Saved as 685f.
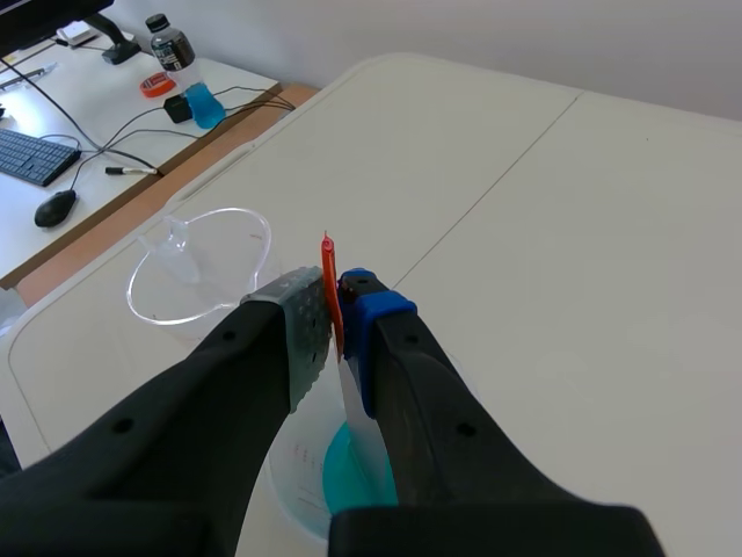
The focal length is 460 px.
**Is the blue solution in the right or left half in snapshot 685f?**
left

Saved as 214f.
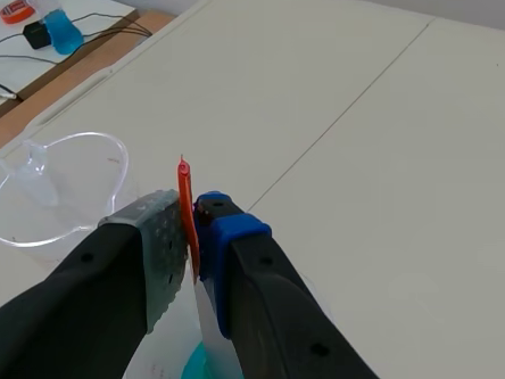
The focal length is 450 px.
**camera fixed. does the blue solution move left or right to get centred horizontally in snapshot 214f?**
right

